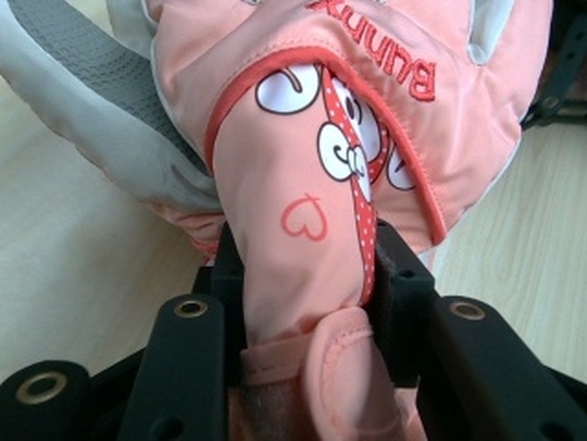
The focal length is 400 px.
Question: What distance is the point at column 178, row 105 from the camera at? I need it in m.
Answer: Maybe 0.088 m.

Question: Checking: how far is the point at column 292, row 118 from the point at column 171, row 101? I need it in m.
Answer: I'd say 0.031 m.

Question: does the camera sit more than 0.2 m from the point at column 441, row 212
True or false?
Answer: false

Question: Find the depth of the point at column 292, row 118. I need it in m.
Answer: I'd estimate 0.077 m.

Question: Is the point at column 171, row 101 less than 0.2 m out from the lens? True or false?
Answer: true

